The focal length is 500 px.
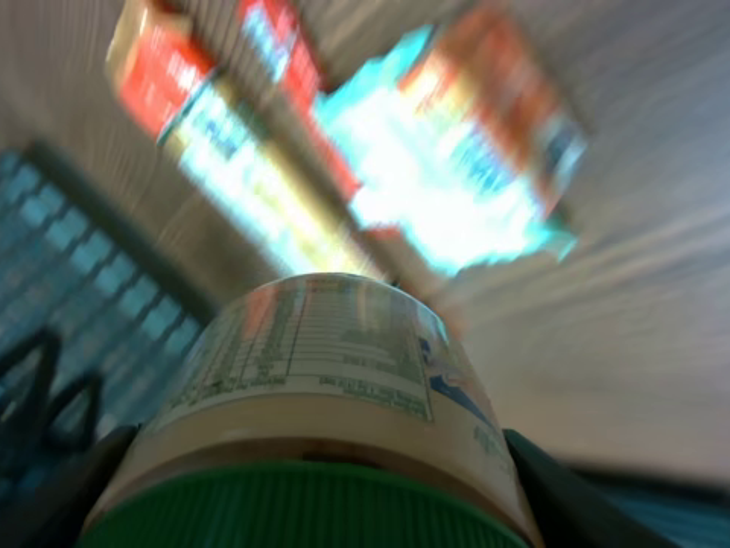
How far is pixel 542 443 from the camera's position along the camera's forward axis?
1.356ft

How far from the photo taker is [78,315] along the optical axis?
0.52 metres

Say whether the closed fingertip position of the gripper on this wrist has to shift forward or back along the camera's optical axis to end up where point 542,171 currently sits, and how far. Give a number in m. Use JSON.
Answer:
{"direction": "forward", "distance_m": 0.096}

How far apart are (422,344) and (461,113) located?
11.1 cm

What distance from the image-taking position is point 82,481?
0.219 ft

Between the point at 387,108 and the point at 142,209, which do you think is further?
the point at 142,209

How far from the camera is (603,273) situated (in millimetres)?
258

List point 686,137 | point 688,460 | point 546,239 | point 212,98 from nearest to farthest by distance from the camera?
point 686,137, point 546,239, point 212,98, point 688,460

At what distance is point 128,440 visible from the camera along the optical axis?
81 millimetres

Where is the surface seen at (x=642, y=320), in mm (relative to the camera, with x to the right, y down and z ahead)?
(142, 24, 266)

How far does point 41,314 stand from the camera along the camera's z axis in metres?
0.50

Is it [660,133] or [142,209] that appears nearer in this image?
[660,133]

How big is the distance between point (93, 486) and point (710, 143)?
21.9cm

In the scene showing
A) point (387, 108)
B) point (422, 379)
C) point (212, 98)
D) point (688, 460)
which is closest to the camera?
point (422, 379)

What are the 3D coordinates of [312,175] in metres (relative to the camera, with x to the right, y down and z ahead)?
(-0.035, -0.065, 0.323)

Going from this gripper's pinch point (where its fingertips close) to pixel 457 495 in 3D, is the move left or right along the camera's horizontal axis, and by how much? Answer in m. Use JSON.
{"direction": "right", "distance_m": 0.020}

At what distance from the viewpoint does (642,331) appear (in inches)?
10.68

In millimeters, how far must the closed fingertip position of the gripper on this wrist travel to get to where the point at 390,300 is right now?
33

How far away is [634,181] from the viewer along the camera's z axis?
21.5 centimetres

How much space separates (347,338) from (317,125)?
0.22m

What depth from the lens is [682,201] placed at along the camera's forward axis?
8.29 inches

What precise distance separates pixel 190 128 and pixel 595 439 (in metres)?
0.35

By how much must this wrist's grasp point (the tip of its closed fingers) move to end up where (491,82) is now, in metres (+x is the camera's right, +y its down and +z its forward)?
(0.054, -0.104, 0.088)

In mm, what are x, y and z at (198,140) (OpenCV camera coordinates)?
(-109, -87, 313)

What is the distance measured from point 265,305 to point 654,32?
0.17m

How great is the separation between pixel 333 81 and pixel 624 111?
0.453 ft

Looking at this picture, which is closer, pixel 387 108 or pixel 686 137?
pixel 686 137
